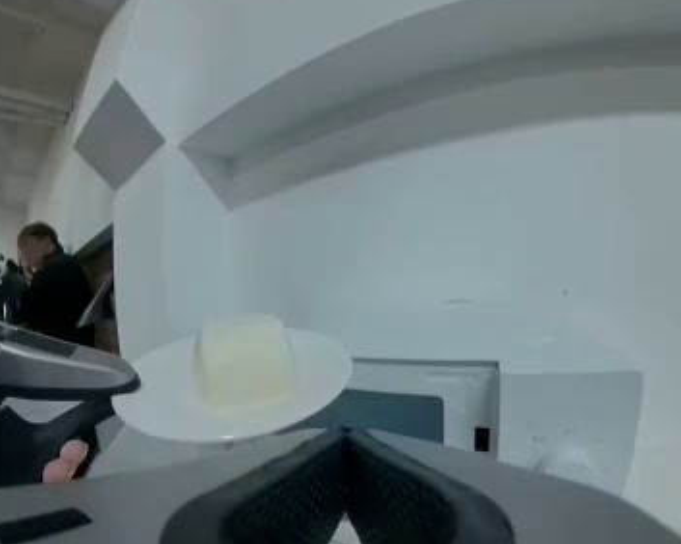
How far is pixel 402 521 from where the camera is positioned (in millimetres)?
70

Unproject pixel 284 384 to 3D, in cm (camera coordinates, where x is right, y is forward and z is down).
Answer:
(-3.3, 16.3, 6.6)

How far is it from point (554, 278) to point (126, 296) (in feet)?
3.466

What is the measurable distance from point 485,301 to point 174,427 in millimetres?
459

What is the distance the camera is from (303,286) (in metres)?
0.640

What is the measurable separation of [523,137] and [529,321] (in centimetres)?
30.8

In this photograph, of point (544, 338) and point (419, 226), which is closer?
point (544, 338)

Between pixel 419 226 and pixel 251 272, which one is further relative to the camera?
pixel 251 272

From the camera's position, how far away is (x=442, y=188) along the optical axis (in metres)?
0.490

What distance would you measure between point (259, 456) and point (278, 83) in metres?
0.603

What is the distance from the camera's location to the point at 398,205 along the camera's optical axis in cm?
53.3

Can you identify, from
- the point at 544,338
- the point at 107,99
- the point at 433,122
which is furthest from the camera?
the point at 107,99

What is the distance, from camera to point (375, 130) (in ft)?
1.836

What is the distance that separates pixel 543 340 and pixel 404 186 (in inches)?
14.27

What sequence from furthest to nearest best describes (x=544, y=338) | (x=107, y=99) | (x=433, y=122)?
(x=107, y=99) > (x=433, y=122) > (x=544, y=338)

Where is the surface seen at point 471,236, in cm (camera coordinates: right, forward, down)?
(22.1, 46.4, -6.2)

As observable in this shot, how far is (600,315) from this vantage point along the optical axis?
35.4cm

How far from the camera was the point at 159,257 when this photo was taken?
0.649m

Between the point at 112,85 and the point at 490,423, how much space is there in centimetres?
95.0

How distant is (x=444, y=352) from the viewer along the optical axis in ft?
1.574

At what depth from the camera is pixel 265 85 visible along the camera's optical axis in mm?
505

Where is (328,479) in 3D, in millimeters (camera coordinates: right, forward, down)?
(-5, 89, 73)

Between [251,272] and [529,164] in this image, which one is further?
[251,272]
